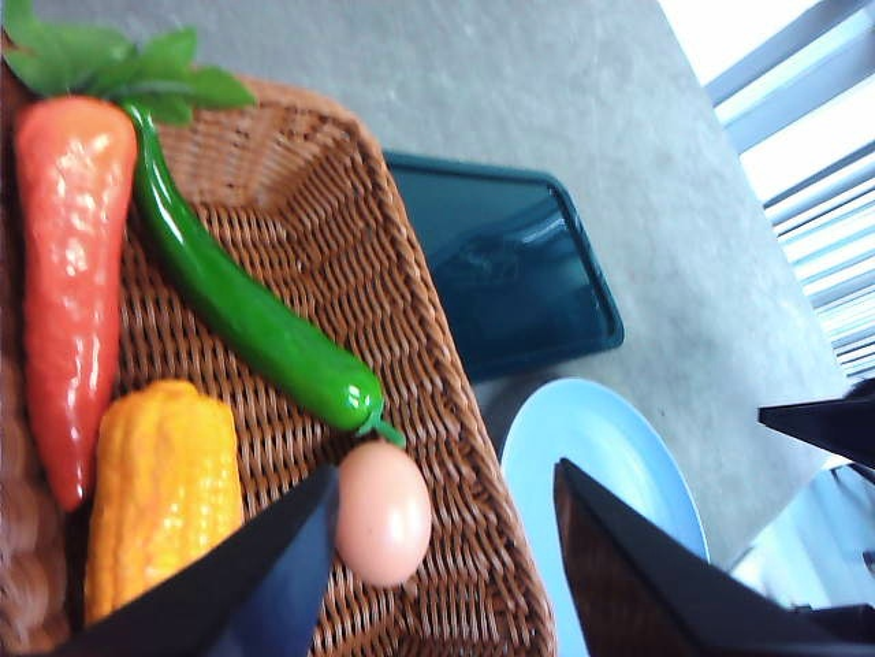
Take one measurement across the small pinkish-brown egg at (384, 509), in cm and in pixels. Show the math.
Real span ~ 5.8 cm
Opposite edges: (381, 587), (388, 444)
Span in the image = sqrt((388 - 381)**2 + (587 - 444)**2) = 143 px
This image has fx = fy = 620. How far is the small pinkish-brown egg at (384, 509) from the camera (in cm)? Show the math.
Distance from the camera = focal length * real span / span in the image = 620 * 5.8 / 143 = 25.1 cm
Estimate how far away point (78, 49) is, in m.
0.226
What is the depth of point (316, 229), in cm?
32.5
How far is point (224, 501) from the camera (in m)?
0.210
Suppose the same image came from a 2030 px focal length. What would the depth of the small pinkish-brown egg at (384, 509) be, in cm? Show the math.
Distance from the camera = focal length * real span / span in the image = 2030 * 5.8 / 143 = 82.3 cm
